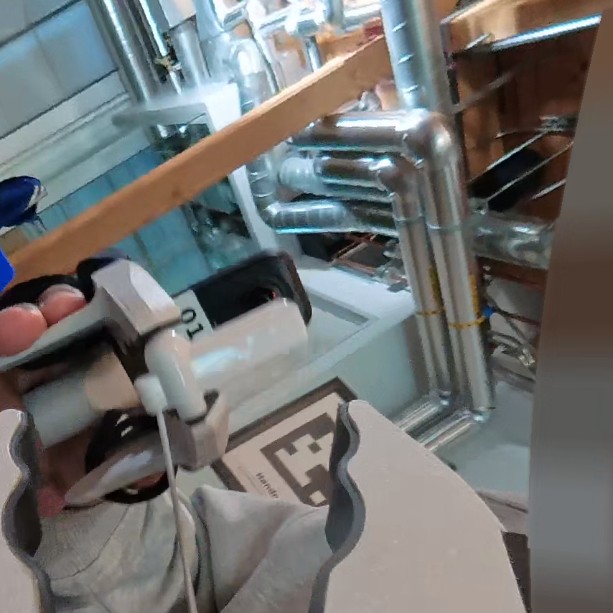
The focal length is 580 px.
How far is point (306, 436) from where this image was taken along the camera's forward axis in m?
0.997

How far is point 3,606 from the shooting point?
0.064m

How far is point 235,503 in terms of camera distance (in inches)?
16.94

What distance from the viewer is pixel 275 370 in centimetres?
16.5

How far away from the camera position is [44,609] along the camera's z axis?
64 millimetres

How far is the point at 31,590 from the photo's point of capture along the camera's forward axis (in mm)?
67
